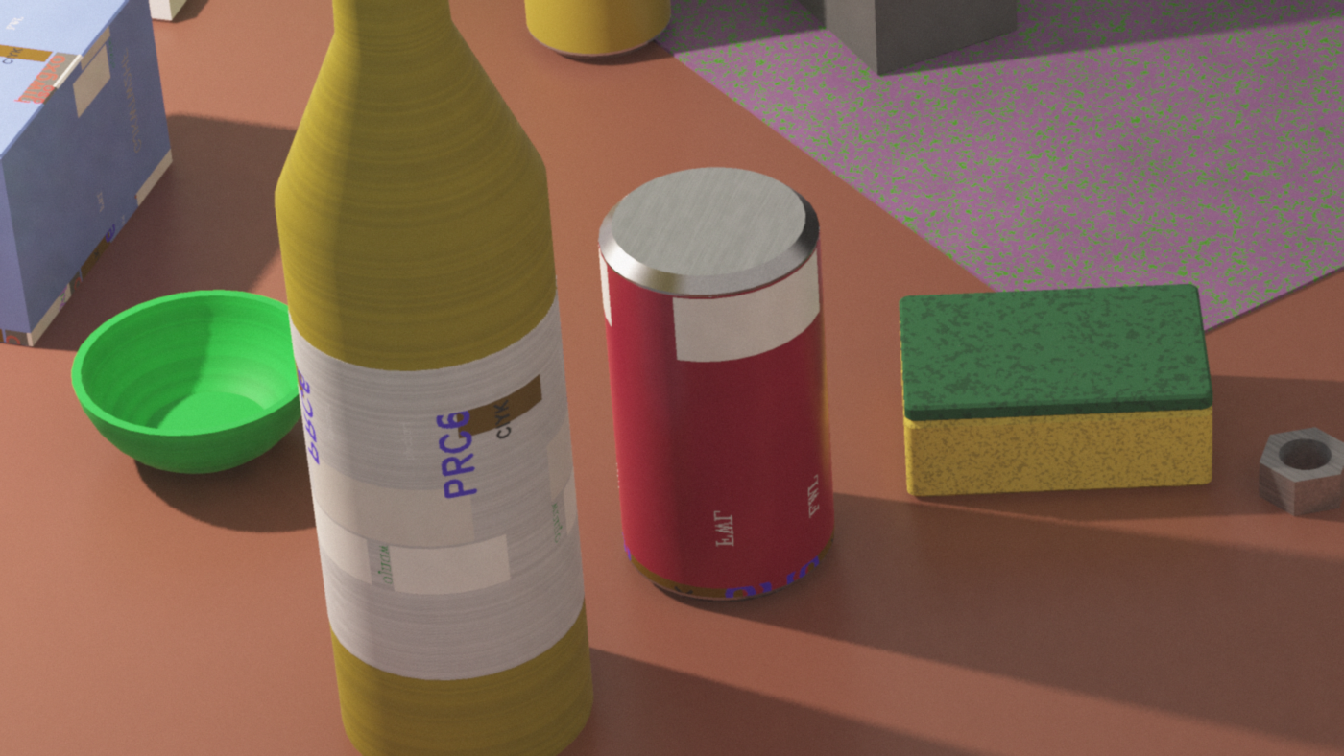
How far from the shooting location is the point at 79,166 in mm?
1592

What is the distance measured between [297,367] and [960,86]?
0.417 m

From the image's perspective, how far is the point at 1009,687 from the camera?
1.403 metres

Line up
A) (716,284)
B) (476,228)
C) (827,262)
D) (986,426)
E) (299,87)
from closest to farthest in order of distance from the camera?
1. (476,228)
2. (716,284)
3. (986,426)
4. (827,262)
5. (299,87)

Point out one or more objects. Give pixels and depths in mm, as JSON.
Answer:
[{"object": "nut", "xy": [1303, 471], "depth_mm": 1458}, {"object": "can", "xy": [719, 383], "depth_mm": 1391}]

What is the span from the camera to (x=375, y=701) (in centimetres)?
137.3

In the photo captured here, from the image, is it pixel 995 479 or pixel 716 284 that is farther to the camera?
pixel 995 479

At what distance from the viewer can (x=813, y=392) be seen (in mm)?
1413

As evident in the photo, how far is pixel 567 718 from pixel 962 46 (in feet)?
1.316

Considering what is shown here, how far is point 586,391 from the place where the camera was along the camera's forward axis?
153.9 cm

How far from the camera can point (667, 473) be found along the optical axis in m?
1.415

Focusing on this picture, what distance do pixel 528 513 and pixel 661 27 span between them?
1.343 feet

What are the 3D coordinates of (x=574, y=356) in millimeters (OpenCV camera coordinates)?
(-32, -7, 1556)

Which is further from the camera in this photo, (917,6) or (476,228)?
(917,6)

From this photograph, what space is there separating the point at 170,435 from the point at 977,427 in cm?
25.4

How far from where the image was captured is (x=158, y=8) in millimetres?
1742

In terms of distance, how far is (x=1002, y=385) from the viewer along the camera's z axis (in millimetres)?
1466

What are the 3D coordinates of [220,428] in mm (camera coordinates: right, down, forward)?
(-143, 16, 1481)
